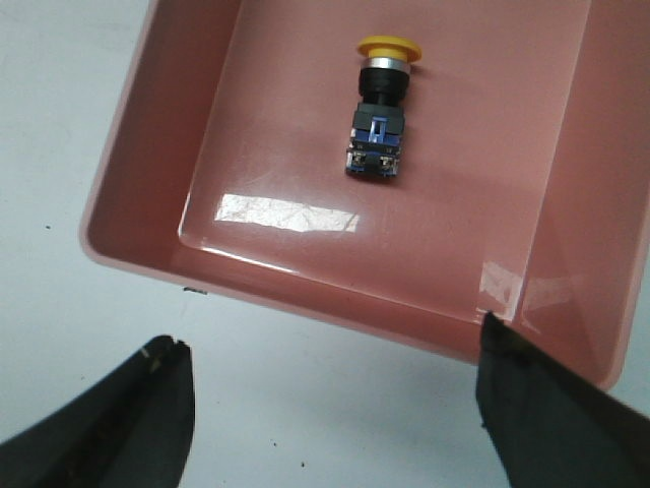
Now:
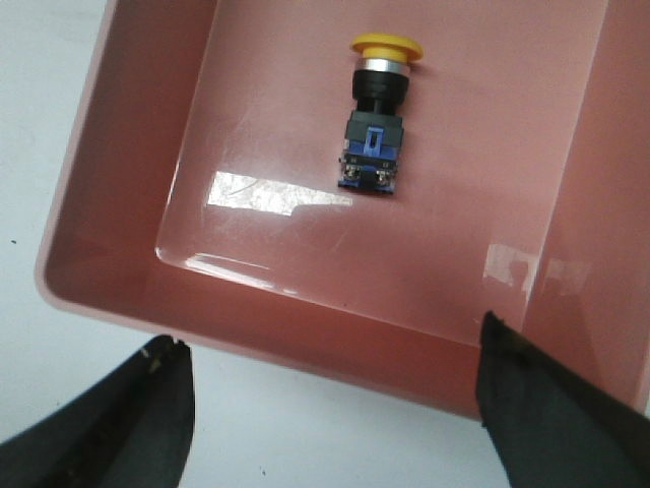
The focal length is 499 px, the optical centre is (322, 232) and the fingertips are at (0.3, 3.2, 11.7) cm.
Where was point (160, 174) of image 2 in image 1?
[185, 163]
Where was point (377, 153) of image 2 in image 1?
[381, 139]
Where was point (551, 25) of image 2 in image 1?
[538, 31]
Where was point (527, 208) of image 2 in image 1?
[519, 196]
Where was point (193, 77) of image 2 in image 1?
[215, 78]
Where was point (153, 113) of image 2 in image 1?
[181, 105]
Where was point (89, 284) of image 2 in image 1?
[125, 248]
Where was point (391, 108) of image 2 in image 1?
[394, 101]
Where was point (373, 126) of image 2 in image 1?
[377, 116]
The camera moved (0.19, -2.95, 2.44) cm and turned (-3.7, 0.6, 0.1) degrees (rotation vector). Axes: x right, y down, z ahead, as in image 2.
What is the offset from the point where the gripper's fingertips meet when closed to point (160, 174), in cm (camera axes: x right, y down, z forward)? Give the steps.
Match in image 1: (185, 163)
Lens distortion: small
Without the rotation = (185, 163) rotated by (3.7, -0.6, -0.1) degrees = (178, 130)
Parallax in y = 130 - 174 = -44 px
Pixels from centre = 130 - 232 = -102 px
Depth = (focal length * move down - pixels from centre * move ahead) / parallax = (499 * (-2.95) - (-102) * 2.44) / (-44) = (-1472.05 - (-248.88)) / (-44) = -1223.17 / (-44) = 27.8 cm
Right of the camera = (x - centre x) * depth / focal length = (160 - 322) * 27.8 / 499 = -9.0 cm
Down from the camera = (y - centre y) * depth / focal length = (174 - 232) * 27.8 / 499 = -3.2 cm
From the fingertips = (right, down, depth) - fingertips = (-9.0, -3.2, 27.8) - (0.3, 3.2, 11.7) = (-9.3, -6.4, 16.1) cm
If I closed now, would that point be between the fingertips? no
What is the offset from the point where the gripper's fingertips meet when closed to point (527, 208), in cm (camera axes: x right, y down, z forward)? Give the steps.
Match in image 1: (519, 196)
Lens distortion: small
Without the rotation = (519, 196) rotated by (3.7, -0.6, -0.1) degrees = (514, 163)
Parallax in y = 163 - 208 = -45 px
Pixels from centre = 163 - 232 = -69 px
Depth = (focal length * move down - pixels from centre * move ahead) / parallax = (499 * (-2.95) - (-69) * 2.44) / (-45) = (-1472.05 - (-168.36)) / (-45) = -1303.69 / (-45) = 29.0 cm
Right of the camera = (x - centre x) * depth / focal length = (527 - 322) * 29.0 / 499 = 11.9 cm
Down from the camera = (y - centre y) * depth / focal length = (208 - 232) * 29.0 / 499 = -1.4 cm
From the fingertips = (right, down, depth) - fingertips = (11.9, -1.4, 29.0) - (0.3, 3.2, 11.7) = (11.6, -4.6, 17.3) cm
If I closed now, would that point be between the fingertips? no
